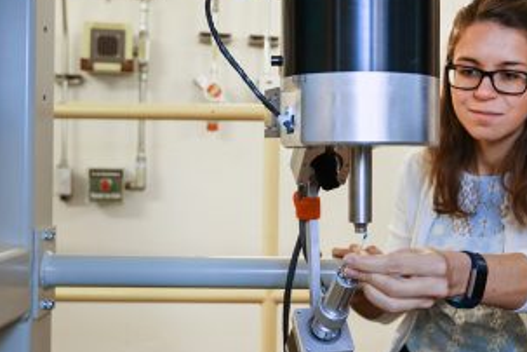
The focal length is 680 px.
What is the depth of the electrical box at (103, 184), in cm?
227.7
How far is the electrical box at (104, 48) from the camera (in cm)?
226.0
